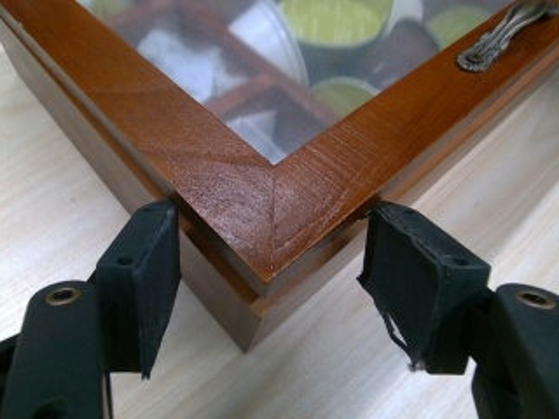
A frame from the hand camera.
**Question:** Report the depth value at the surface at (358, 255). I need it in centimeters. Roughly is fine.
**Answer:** 16

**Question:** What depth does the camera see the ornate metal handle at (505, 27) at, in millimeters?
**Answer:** 140

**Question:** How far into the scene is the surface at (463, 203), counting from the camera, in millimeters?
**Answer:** 188

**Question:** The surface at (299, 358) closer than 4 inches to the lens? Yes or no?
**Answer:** No

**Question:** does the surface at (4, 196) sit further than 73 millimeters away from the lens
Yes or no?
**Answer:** Yes

